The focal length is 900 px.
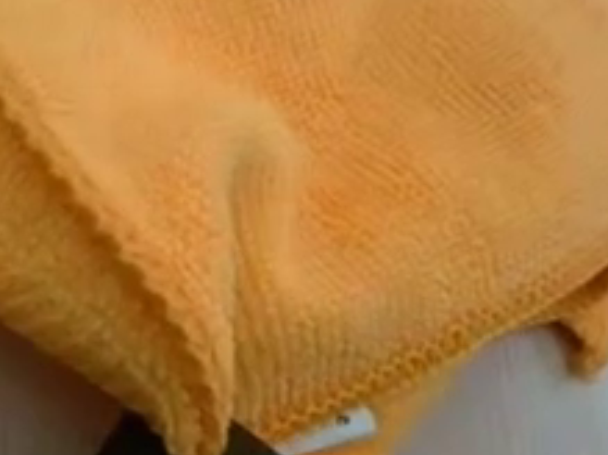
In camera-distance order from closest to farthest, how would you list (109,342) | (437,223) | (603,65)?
(109,342) → (437,223) → (603,65)

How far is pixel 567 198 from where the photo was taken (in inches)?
6.16

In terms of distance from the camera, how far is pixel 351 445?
126 millimetres

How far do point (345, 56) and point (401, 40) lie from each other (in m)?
0.01

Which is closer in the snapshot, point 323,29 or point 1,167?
point 1,167

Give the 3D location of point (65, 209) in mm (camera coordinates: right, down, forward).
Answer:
(-26, -2, 95)

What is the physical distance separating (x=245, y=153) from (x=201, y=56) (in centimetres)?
1.9

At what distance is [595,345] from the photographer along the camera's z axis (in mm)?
177

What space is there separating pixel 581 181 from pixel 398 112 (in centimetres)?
3.4

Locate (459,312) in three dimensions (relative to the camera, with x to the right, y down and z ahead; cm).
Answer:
(2.1, 1.2, 13.4)

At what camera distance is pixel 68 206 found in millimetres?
95

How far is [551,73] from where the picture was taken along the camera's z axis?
6.62 inches

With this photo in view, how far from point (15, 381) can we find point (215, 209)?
0.03 m

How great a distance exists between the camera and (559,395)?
0.559 feet

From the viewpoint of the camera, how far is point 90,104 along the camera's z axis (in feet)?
0.34

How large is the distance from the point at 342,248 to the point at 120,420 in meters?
0.04

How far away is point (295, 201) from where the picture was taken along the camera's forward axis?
0.12 meters

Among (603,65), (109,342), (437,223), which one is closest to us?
(109,342)

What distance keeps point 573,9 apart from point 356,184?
0.226ft

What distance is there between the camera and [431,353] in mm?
131

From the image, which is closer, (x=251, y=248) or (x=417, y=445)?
(x=251, y=248)

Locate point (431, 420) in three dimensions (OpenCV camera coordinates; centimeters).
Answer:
(1.9, 3.0, 14.6)

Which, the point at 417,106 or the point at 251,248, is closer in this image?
the point at 251,248
